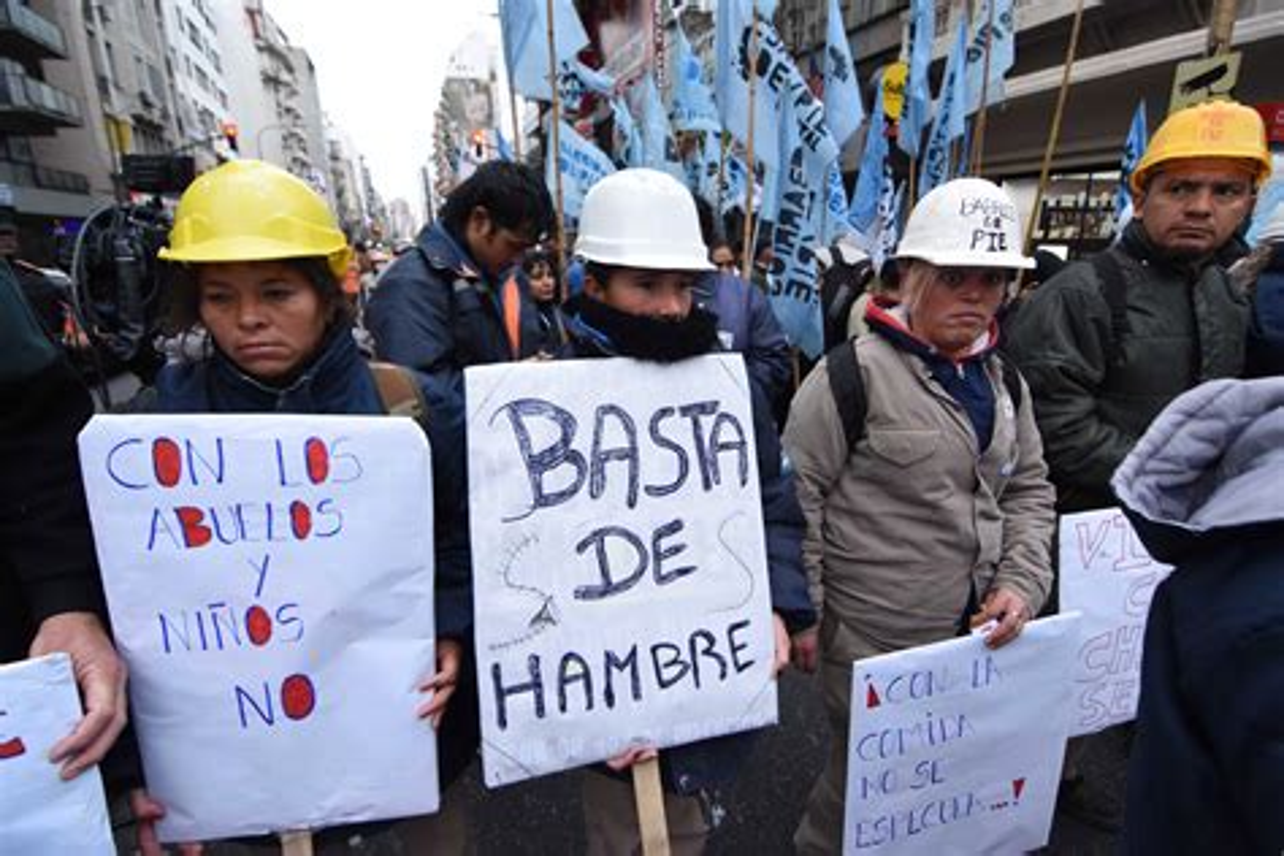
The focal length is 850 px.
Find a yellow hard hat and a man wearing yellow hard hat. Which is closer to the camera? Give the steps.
Yellow hard hat: pixel (253, 220), depth ≈ 115.1 cm
Man wearing yellow hard hat: pixel (1144, 318), depth ≈ 174.1 cm
Depths: 115.1 < 174.1
Closer to the camera: yellow hard hat
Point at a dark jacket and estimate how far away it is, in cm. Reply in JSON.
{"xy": [781, 572], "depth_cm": 140.4}
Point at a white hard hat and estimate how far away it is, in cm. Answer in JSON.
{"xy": [965, 228], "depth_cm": 144.2}
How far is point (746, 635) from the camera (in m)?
1.30
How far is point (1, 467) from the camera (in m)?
1.15
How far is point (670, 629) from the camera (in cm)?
125.9
